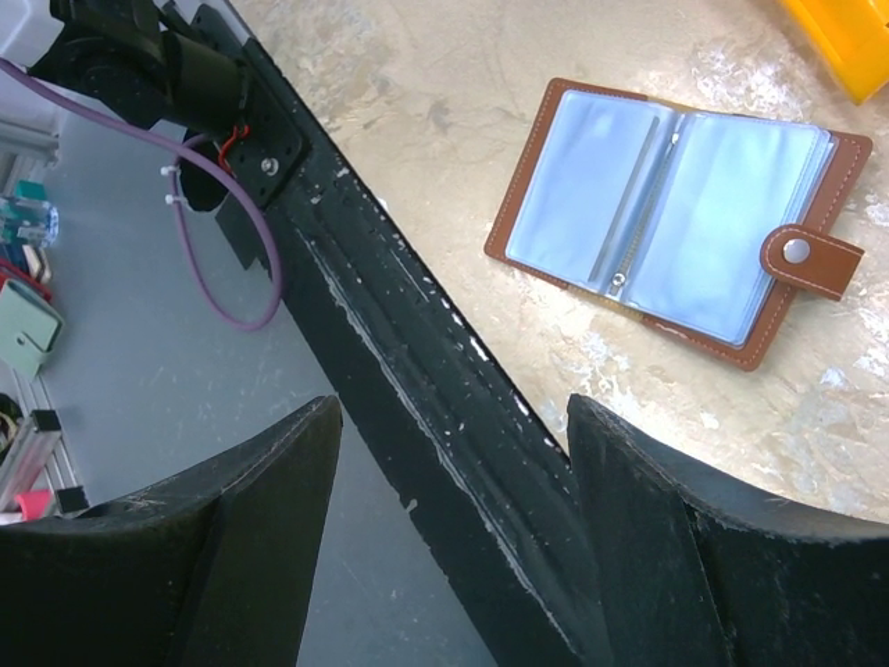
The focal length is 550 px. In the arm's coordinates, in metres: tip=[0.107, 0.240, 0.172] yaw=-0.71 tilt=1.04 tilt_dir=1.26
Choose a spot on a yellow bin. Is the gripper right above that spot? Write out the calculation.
Yellow bin: pixel (848, 28)
Spot straight below the gripper: (625, 388)
Offset right in the picture ~ 0.097 m
Offset up in the picture ~ 0.135 m
Picture right, in the arm's axes = (cos(yaw), sin(yaw)) = (cos(-0.71), sin(-0.71)) = (0.758, -0.652)
Picture up, in the arm's axes = (-sin(yaw), cos(yaw)) = (0.652, 0.758)
Move = offset right * picture right + offset up * picture up = 0.097 * (0.758, -0.652) + 0.135 * (0.652, 0.758) = (0.162, 0.039) m
New position = tip + move = (0.107, 0.240) + (0.162, 0.039) = (0.269, 0.279) m
Distance to move = sqrt(0.162**2 + 0.039**2) = 0.167 m
Lined up (within 0.02 m)? 0.167 >= 0.02, so no
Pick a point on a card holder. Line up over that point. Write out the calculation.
Card holder: pixel (668, 207)
Spot straight below the gripper: (625, 388)
Offset right in the picture ~ 0.027 m
Offset up in the picture ~ 0.087 m
Picture right, in the arm's axes = (cos(yaw), sin(yaw)) = (cos(-0.71), sin(-0.71)) = (0.758, -0.652)
Picture up, in the arm's axes = (-sin(yaw), cos(yaw)) = (0.652, 0.758)
Move = offset right * picture right + offset up * picture up = 0.027 * (0.758, -0.652) + 0.087 * (0.652, 0.758) = (0.077, 0.048) m
New position = tip + move = (0.107, 0.240) + (0.077, 0.048) = (0.184, 0.288) m
Distance to move = sqrt(0.077**2 + 0.048**2) = 0.091 m
Lined up already (within 0.02 m)? 0.091 >= 0.02, so no
